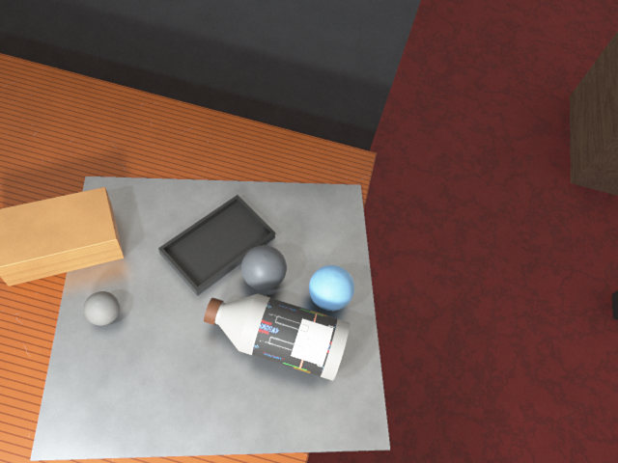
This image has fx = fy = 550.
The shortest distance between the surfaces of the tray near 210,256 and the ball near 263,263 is 8 millimeters.
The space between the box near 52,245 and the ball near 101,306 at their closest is 49 millimeters.
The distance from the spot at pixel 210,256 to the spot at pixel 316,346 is 198 millimeters.
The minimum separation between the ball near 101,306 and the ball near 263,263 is 149 millimeters.
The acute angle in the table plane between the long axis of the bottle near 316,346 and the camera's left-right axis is 16°.
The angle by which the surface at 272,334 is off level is 28°.
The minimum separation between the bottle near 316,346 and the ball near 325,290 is 14 millimeters.
